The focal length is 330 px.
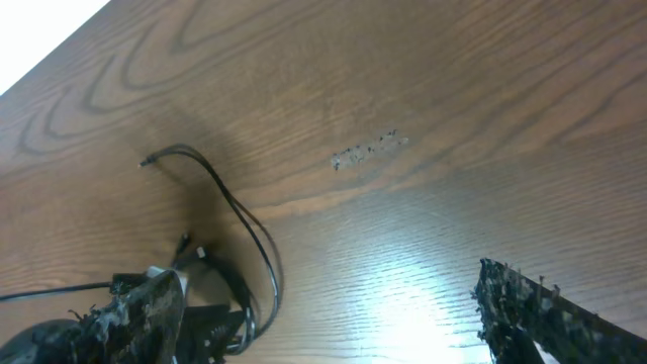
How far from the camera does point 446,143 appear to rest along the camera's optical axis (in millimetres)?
296

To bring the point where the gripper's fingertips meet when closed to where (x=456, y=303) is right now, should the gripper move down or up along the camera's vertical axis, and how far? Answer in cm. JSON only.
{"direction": "down", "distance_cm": 8.3}

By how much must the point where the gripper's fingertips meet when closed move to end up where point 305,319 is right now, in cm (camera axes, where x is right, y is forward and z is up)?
(-1.7, 28.7, -12.7)

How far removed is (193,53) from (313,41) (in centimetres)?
15.8

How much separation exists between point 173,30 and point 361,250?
345 millimetres

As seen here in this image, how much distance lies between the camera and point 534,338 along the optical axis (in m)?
0.071

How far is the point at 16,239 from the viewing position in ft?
2.018

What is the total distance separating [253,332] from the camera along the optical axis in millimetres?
415

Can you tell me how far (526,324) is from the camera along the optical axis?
7.4cm

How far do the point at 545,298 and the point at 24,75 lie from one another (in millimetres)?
730

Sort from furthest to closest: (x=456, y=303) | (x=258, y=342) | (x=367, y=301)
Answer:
(x=258, y=342) → (x=367, y=301) → (x=456, y=303)

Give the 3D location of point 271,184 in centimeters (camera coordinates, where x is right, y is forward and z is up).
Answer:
(-5.6, 37.5, -0.5)

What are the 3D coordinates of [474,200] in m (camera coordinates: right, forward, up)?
(0.138, 0.293, -0.018)

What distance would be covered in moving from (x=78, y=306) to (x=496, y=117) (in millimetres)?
696

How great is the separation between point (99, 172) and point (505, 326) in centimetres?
56.2

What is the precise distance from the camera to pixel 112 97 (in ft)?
1.503

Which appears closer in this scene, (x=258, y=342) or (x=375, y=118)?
(x=375, y=118)

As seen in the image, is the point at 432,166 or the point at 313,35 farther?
the point at 313,35

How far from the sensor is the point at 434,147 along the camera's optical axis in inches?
11.83

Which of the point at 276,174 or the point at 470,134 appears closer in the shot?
the point at 470,134

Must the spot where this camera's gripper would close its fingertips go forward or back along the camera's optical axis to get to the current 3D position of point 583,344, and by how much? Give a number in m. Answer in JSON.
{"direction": "back", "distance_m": 0.036}

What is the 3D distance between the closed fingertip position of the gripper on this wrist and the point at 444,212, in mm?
239

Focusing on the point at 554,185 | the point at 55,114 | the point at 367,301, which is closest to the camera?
the point at 554,185

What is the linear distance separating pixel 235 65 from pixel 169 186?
18.7cm

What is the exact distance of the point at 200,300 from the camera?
444mm

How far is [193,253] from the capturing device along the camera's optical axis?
0.438m

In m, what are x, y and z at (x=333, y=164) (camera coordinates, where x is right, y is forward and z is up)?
(0.013, 0.342, 0.017)
